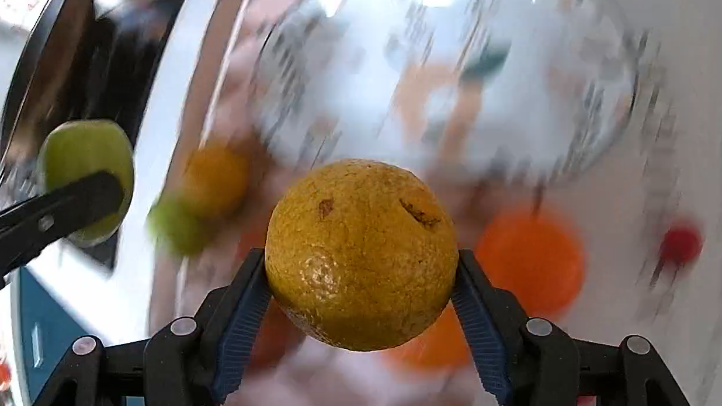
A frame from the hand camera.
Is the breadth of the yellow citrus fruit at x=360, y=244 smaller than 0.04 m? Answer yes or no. no
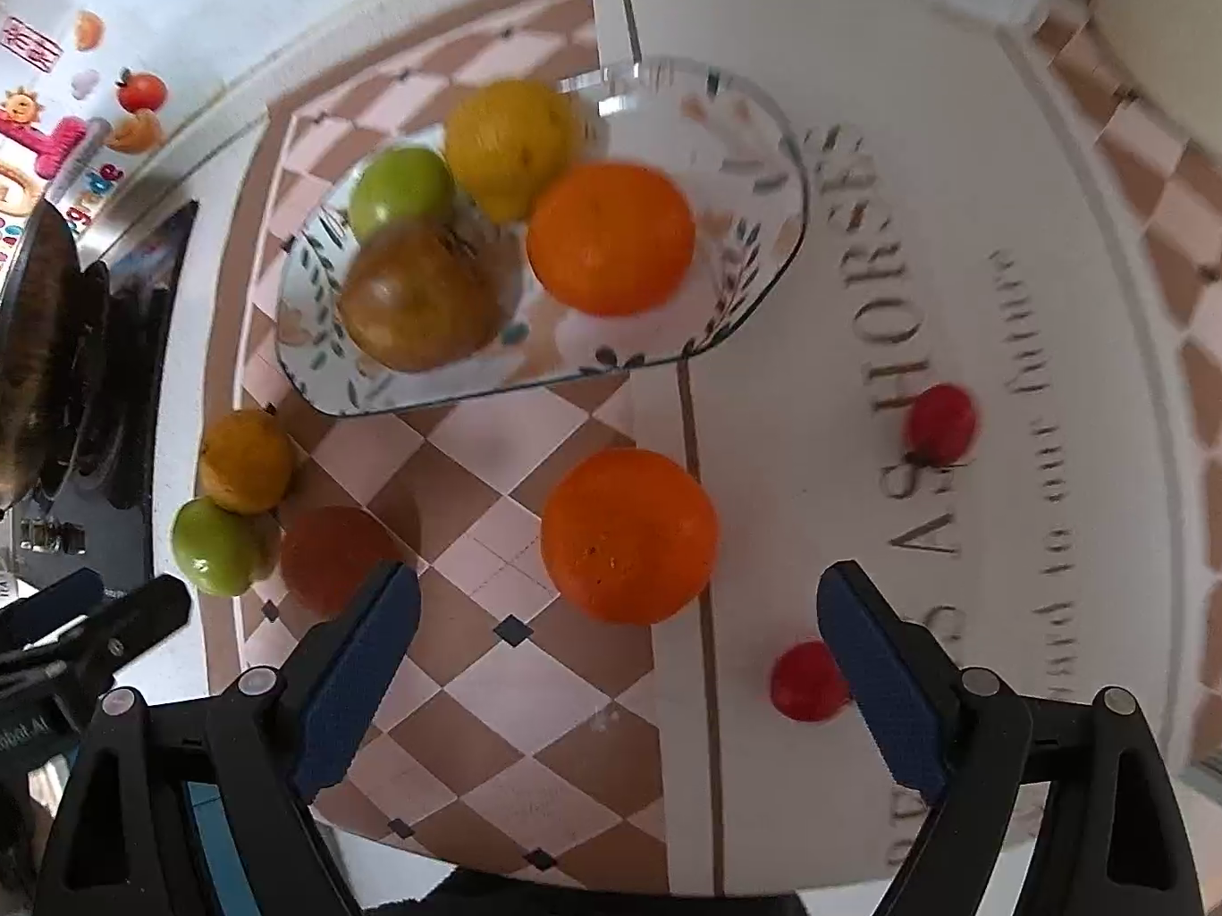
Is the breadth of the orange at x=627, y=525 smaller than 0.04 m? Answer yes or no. no
